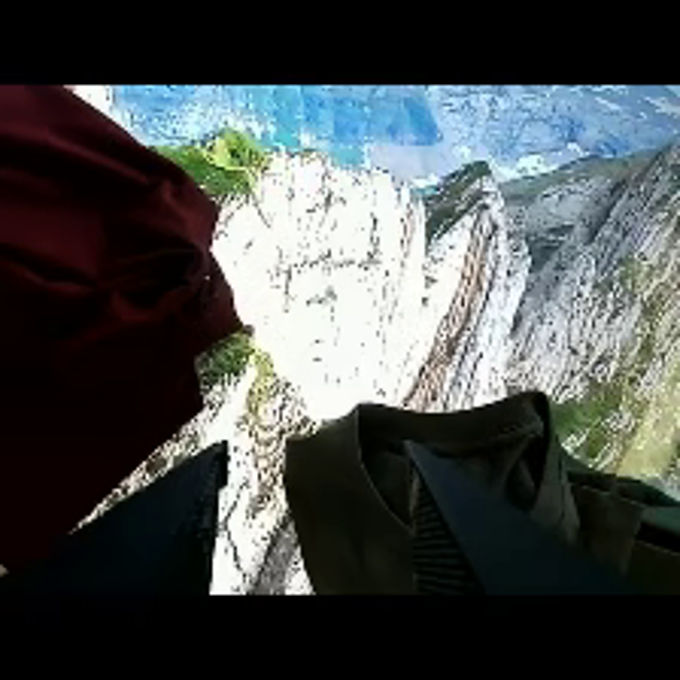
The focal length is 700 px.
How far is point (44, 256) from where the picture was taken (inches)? About 17.8 inches.
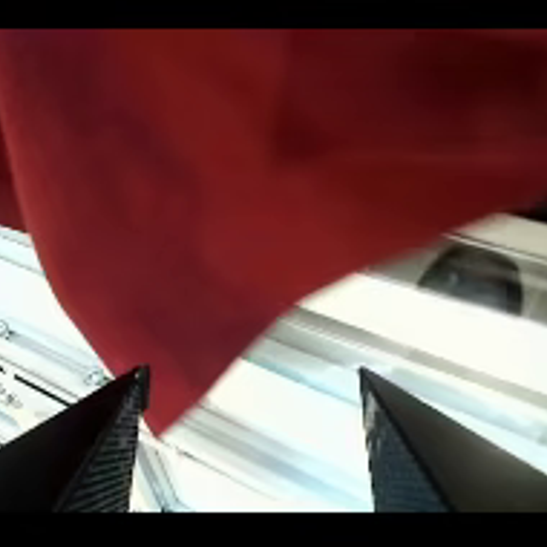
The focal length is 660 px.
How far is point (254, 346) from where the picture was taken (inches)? About 9.1 inches.
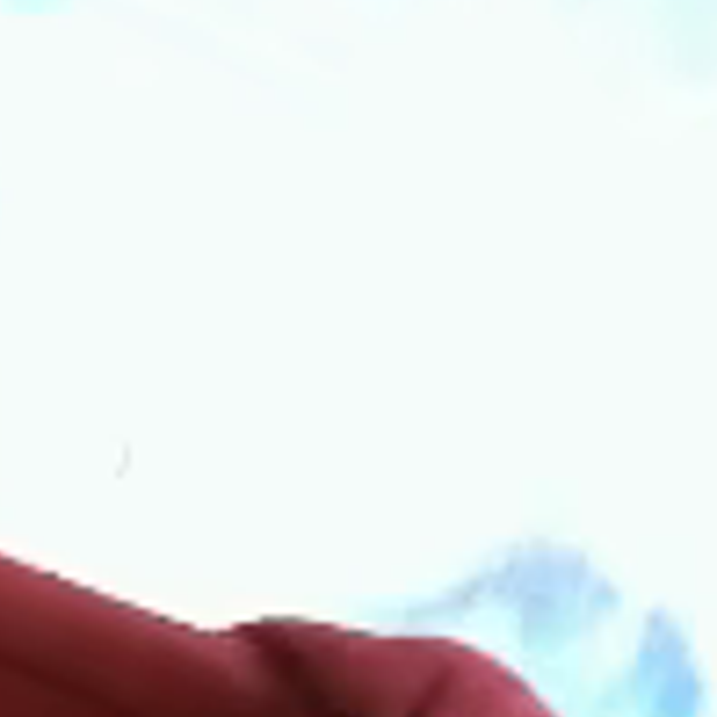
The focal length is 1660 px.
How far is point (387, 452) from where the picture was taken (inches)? About 32.2 inches.
